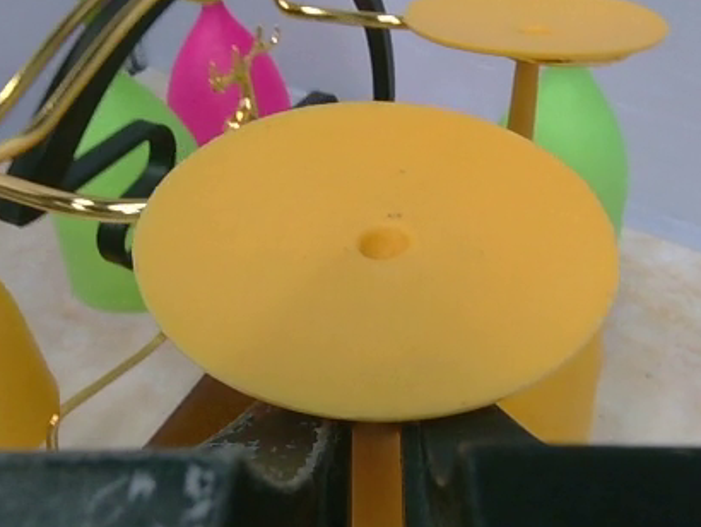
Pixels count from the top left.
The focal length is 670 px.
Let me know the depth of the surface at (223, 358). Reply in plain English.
It's about 9.0 centimeters away.
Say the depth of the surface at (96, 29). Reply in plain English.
I'd estimate 17.7 centimeters.
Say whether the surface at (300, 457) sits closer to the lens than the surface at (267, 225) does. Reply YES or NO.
YES
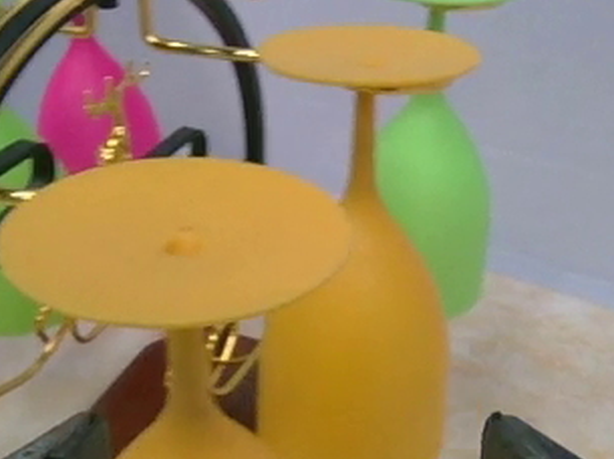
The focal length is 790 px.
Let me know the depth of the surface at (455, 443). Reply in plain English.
It's about 48.2 centimeters away.
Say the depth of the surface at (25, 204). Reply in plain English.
I'd estimate 18.1 centimeters.
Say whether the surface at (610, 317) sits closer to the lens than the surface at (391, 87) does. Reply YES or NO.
NO
